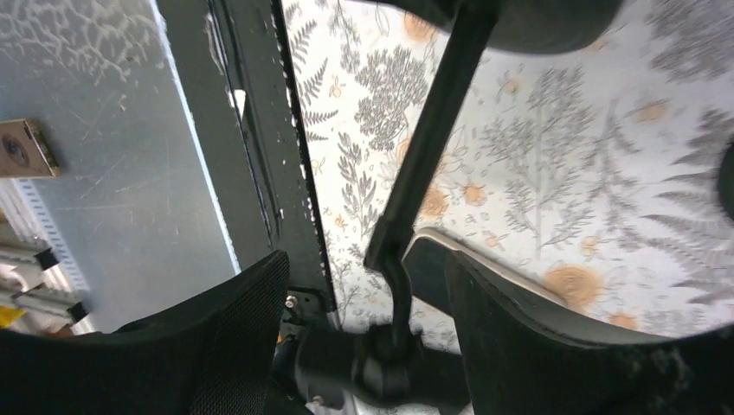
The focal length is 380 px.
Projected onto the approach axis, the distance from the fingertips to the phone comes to 4.4 inches.
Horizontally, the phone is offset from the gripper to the right.
